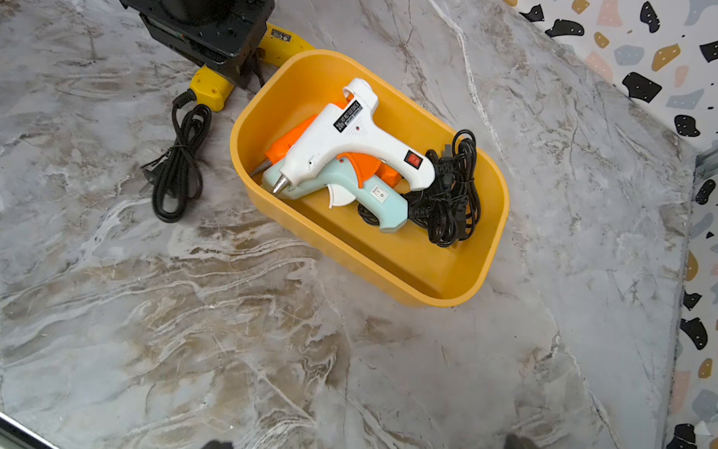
Is the surface at x=320, y=325 more in the foreground than the surface at x=313, y=41?
A. No B. Yes
B
So how far away from us is the surface at x=498, y=405 in this picture?
A. 0.341 m B. 0.175 m C. 0.665 m
A
What is the depth value of the surface at x=135, y=202?
A. 2.322 m B. 0.326 m C. 0.627 m D. 1.207 m
B
Estimate the distance from the camera to the surface at x=81, y=129.
A. 0.074 m B. 0.203 m C. 0.123 m D. 0.337 m
D
How far into the scene is the surface at x=521, y=395, counting from the camera?
A. 0.351 m B. 0.085 m C. 0.173 m D. 0.042 m
A
Distance, the surface at x=81, y=129 to the surface at x=575, y=369?
A. 0.370 m B. 0.754 m C. 1.076 m D. 0.528 m
D
